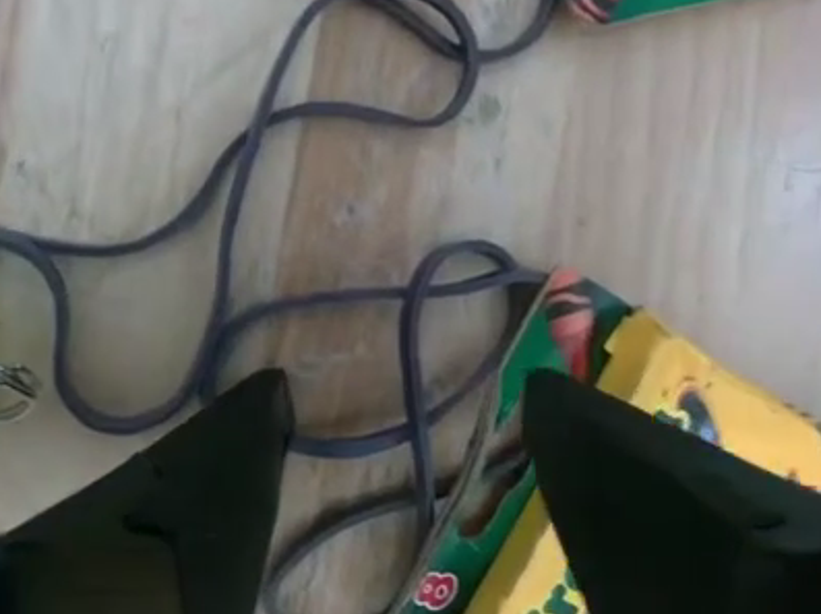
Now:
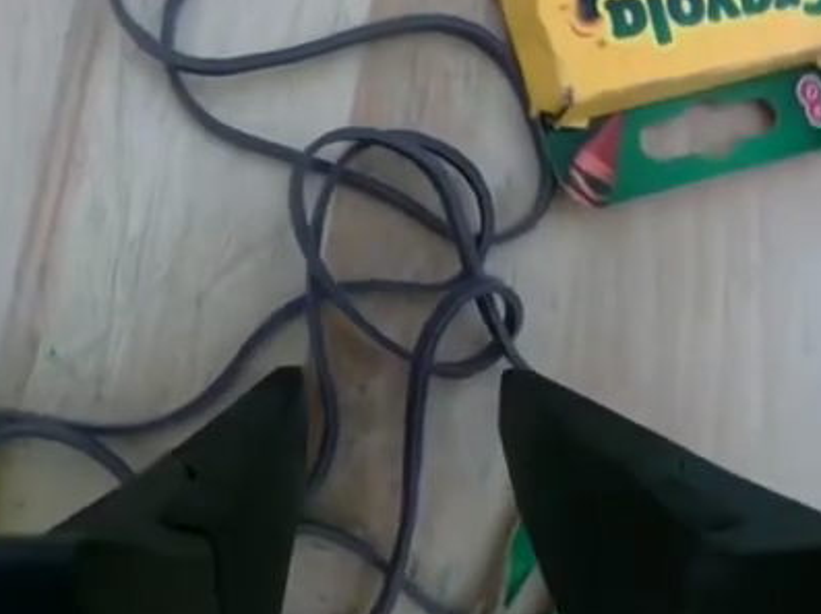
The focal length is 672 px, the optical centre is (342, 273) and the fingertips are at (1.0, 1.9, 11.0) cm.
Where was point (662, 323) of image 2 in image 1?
[654, 155]
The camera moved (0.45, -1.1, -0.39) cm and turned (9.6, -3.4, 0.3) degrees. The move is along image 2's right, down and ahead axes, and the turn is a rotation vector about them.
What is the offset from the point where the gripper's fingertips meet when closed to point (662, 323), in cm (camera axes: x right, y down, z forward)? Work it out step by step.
Match in image 1: (654, 155)
Lens distortion: small
Corrected for the turn = (654, 155) rotated by (-9.6, 3.4, -0.3) degrees = (698, 265)
Shift in y = 265 − 323 = -58 px
Pixels from centre = 265 − 273 = -8 px
Depth = (focal length × move down − pixels from centre × move ahead) / shift = (672 × (-1.1) − (-8) × (-0.39)) / (-58) = (-739.2 − 3.12) / (-58) = -742.32 / (-58) = 12.8 cm
Right of the camera = (x − centre x) × depth / focal length = (662 − 342) × 12.8 / 672 = 6.1 cm
Down from the camera = (y − centre y) × depth / focal length = (323 − 273) × 12.8 / 672 = 1.0 cm
Offset = (right, down, depth) − fingertips = (6.1, 1.0, 12.8) − (1.0, 1.9, 11.0) = (5.1, -0.9, 1.8) cm
Would closing now pinch that exact spot? no
